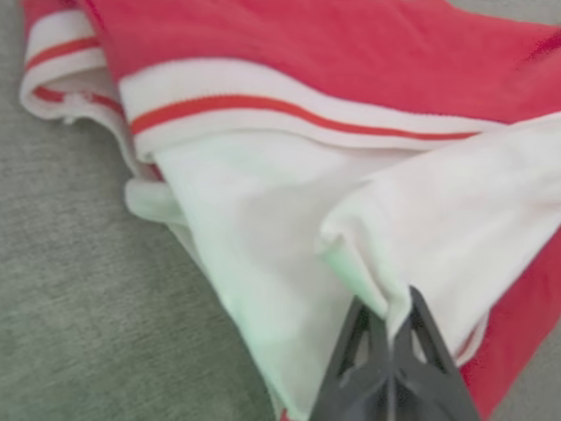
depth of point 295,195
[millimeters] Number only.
146
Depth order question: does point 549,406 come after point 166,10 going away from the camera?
Yes.
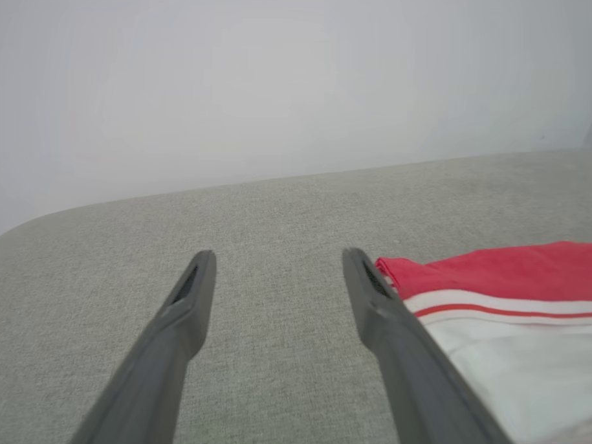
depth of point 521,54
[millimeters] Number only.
544
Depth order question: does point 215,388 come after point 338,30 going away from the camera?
No.
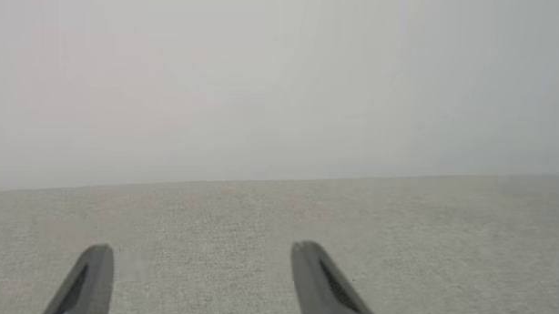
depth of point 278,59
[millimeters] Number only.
582
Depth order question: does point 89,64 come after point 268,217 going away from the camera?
Yes.
